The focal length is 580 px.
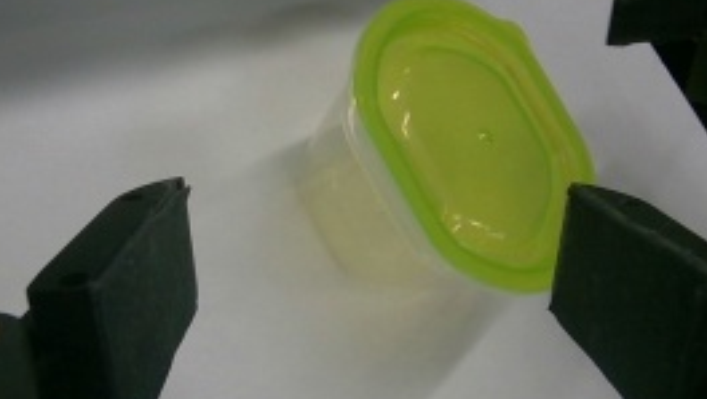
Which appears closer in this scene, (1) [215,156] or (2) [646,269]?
(2) [646,269]

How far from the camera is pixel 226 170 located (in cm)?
20.2

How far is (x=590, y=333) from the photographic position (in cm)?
10.0

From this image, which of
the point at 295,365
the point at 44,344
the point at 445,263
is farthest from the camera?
the point at 295,365

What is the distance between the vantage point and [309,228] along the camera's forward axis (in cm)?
21.4

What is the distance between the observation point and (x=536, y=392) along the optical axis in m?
0.251

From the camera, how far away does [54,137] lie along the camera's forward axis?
17.1cm

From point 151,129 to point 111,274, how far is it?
126 mm

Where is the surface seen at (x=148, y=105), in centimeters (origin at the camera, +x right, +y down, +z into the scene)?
(-6.8, -3.1, 19.4)

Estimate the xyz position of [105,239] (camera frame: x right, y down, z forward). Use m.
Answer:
(-0.036, 0.006, 0.083)

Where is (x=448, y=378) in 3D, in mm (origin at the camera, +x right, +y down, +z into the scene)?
(37, 70, 224)

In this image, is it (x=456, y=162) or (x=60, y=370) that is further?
(x=456, y=162)

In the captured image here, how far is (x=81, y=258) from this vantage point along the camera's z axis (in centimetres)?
7.7

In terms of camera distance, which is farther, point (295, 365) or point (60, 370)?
point (295, 365)

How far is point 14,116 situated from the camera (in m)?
0.167

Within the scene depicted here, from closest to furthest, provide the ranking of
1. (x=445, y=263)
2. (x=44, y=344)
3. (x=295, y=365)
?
1. (x=44, y=344)
2. (x=445, y=263)
3. (x=295, y=365)

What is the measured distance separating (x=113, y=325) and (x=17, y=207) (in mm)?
103

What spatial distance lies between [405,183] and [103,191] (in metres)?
0.091

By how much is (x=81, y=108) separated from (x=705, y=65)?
0.220 m

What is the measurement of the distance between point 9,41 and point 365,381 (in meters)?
0.157

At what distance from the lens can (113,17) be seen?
0.652ft

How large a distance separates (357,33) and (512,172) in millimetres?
114

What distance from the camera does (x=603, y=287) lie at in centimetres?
9.7
